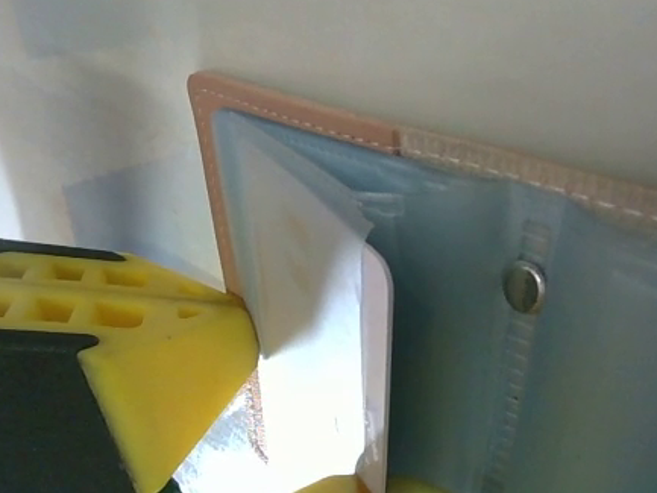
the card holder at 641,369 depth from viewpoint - 6.8 cm
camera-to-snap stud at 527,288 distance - 7.5 cm
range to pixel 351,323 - 10.2 cm
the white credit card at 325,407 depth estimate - 12.4 cm
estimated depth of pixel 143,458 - 11.6 cm
